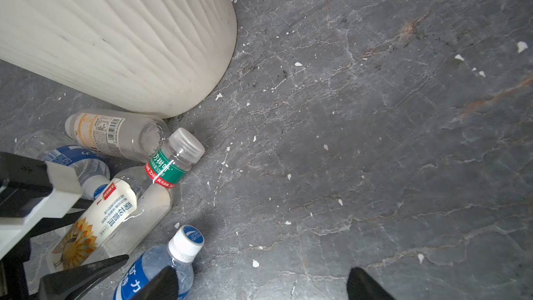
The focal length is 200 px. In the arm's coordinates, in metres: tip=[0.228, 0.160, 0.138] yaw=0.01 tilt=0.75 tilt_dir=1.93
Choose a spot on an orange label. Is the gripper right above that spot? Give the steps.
Orange label: pixel (112, 132)
Going straight down, the gripper lands at: (298, 238)
Offset right in the picture ≈ -0.208 m
Offset up in the picture ≈ 0.113 m
Picture right, in the arm's axes = (cos(yaw), sin(yaw)) = (cos(0.01), sin(0.01)) = (1.000, 0.010)
Picture up, in the arm's axes = (-sin(yaw), cos(yaw)) = (-0.010, 1.000)
Move = offset right · picture right + offset up · picture up = -0.208 · (1.000, 0.010) + 0.113 · (-0.010, 1.000) = (-0.209, 0.111) m
New position = tip + move = (0.228, 0.160) + (-0.209, 0.111) = (0.019, 0.271) m
Length of the move = √((-0.209)² + 0.111²) = 0.237 m
Lined up (within 0.02 m)? 0.237 ≥ 0.02, so no
